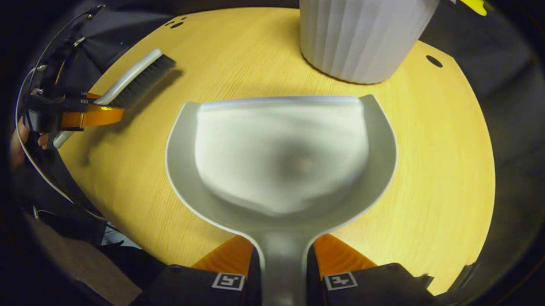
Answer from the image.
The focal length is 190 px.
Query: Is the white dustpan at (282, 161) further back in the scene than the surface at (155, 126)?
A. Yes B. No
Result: B. No
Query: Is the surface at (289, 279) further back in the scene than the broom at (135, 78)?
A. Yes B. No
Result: B. No
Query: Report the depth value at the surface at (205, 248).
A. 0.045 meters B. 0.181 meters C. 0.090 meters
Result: B. 0.181 meters
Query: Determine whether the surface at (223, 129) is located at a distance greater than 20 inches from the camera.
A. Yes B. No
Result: B. No
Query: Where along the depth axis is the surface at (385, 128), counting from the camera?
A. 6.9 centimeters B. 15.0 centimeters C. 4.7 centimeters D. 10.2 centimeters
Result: B. 15.0 centimeters
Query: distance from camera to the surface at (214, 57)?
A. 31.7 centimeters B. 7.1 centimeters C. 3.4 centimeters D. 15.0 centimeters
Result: A. 31.7 centimeters
